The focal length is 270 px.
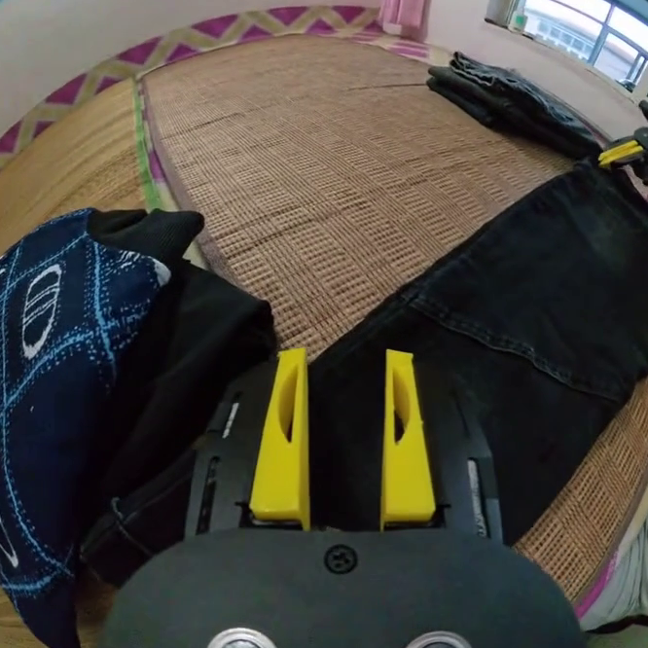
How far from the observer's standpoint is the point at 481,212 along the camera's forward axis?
0.283 metres

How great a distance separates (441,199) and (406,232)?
81 mm

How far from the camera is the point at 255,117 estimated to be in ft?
1.289

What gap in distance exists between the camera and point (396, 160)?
325 mm

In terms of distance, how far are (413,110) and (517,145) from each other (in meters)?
0.216

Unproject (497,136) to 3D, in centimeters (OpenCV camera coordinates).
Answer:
(32.5, -37.9, 39.3)

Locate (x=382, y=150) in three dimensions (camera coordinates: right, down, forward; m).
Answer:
(0.076, -0.245, 0.335)

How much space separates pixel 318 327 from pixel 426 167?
27.7 centimetres

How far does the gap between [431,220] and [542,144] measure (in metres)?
0.490

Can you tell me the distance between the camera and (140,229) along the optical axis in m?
0.176

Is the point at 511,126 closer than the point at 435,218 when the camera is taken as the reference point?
No

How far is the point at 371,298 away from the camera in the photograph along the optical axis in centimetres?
22.7

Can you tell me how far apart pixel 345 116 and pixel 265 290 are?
0.371m

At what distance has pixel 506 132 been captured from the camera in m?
0.408

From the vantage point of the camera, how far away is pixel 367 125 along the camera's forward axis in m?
0.373

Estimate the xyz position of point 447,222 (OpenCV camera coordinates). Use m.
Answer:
(0.133, -0.116, 0.272)

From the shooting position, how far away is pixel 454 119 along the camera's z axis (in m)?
0.411

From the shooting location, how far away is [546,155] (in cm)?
38.6

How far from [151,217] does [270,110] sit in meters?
0.373
